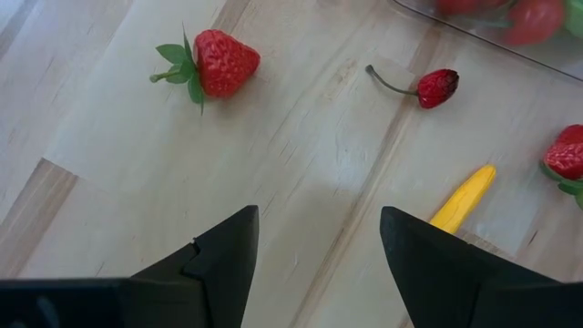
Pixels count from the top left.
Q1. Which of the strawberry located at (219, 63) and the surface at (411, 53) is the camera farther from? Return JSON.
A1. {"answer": "surface at (411, 53)"}

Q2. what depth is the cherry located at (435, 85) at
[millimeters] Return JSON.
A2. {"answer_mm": 156}

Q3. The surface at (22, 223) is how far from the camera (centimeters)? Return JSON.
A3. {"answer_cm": 15.8}

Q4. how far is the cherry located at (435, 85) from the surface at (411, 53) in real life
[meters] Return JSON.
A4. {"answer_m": 0.029}

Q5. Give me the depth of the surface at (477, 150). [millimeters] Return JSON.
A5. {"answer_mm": 173}

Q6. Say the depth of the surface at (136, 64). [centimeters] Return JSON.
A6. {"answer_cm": 16.3}

